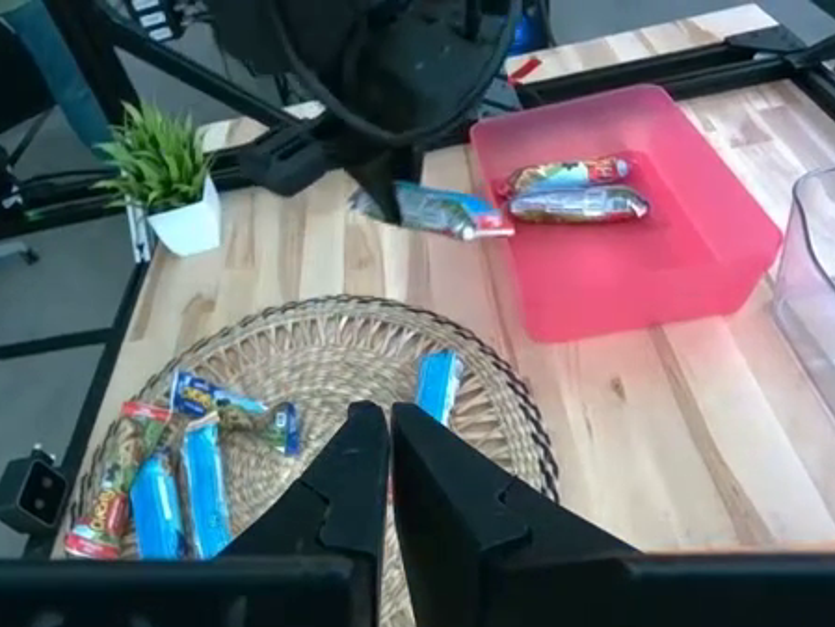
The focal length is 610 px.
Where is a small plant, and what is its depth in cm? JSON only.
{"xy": [160, 160], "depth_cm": 60.1}
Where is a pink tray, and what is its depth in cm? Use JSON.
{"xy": [610, 294], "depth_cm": 44.5}
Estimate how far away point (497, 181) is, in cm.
63.3
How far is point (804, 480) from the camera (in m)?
0.37
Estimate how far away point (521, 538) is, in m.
0.06
